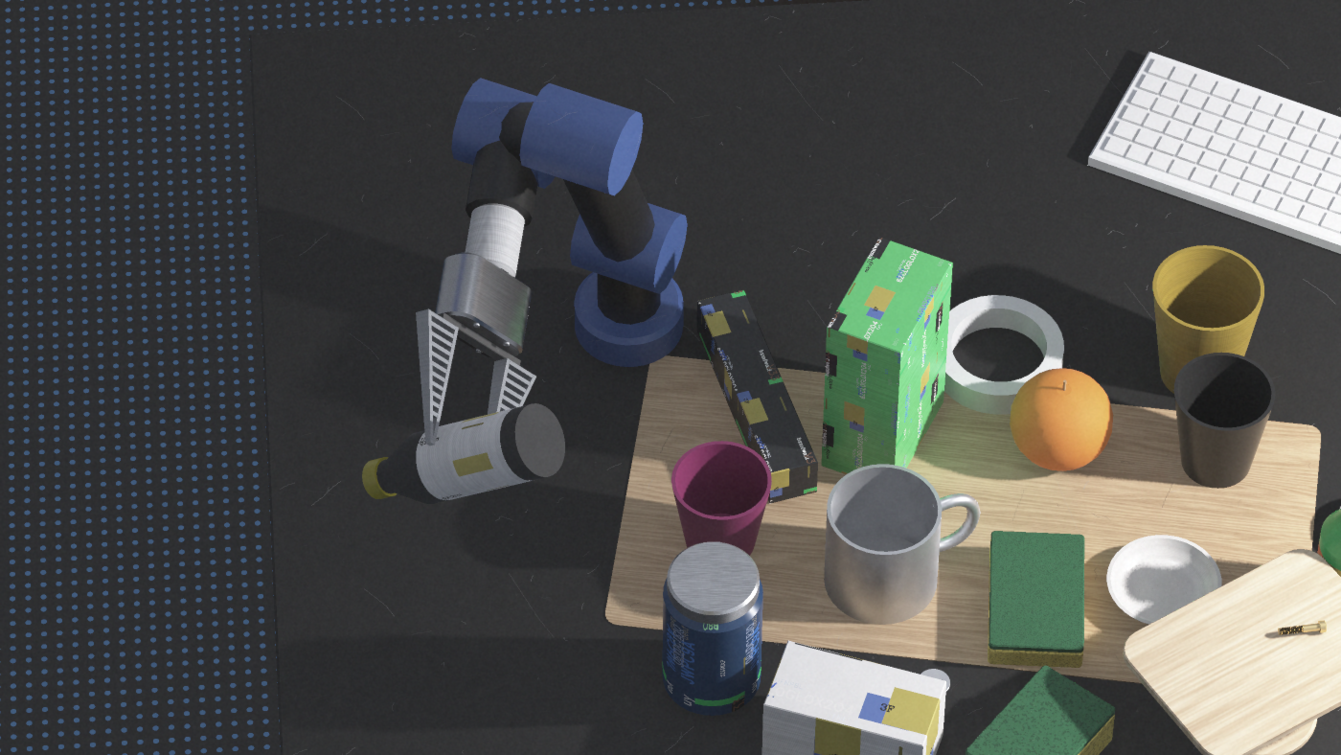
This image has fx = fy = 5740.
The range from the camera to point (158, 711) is 17.5 feet.
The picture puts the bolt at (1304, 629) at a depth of 14.1 feet.
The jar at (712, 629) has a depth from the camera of 14.0 feet.
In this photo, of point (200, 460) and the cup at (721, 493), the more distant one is point (200, 460).
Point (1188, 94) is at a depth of 15.5 feet.
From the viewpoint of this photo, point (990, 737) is 14.1 feet away.
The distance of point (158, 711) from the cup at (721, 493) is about 3.4 feet.
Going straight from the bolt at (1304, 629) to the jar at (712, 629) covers 1.5 feet.
